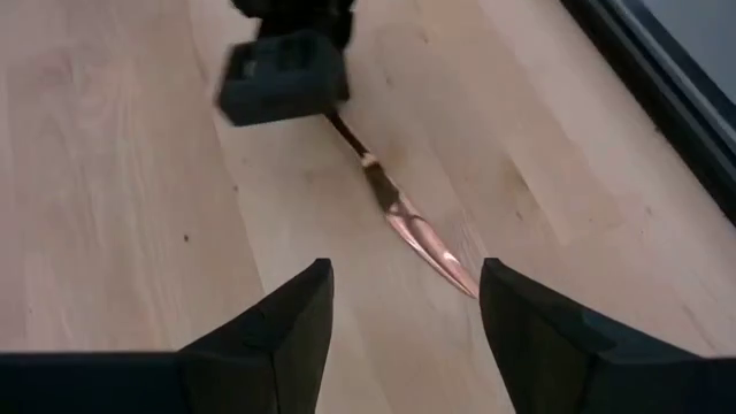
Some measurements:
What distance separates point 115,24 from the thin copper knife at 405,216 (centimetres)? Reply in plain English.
The estimated distance from the thin copper knife at 405,216 to point 115,24 is 29.0 cm.
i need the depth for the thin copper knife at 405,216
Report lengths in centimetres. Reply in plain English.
The camera is separated from the thin copper knife at 405,216 by 24.8 cm.
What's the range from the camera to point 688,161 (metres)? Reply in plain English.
Relative to the camera, point 688,161 sits at a depth of 0.259 m.
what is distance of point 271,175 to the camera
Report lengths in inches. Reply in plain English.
Point 271,175 appears at a camera distance of 10.2 in.
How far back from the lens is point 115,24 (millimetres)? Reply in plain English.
The estimated depth of point 115,24 from the camera is 307 mm.
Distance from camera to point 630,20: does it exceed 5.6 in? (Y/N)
Y.
